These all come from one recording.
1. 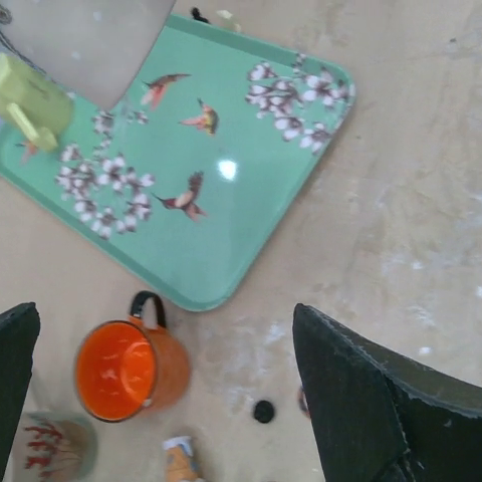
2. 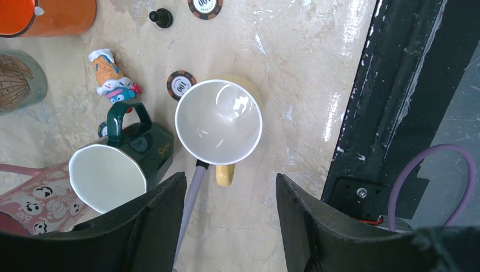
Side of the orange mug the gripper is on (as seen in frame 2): right
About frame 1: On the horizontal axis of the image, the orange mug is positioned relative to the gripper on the left.
